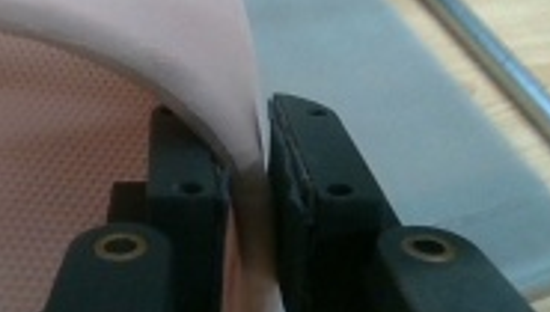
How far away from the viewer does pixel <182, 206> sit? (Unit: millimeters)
79 mm
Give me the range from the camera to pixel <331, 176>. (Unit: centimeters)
8.6 cm
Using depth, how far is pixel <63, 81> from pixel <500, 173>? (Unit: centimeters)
15.9 cm
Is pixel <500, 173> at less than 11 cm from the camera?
no
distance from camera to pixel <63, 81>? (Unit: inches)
5.8 in
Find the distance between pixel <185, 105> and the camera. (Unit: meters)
0.089 m
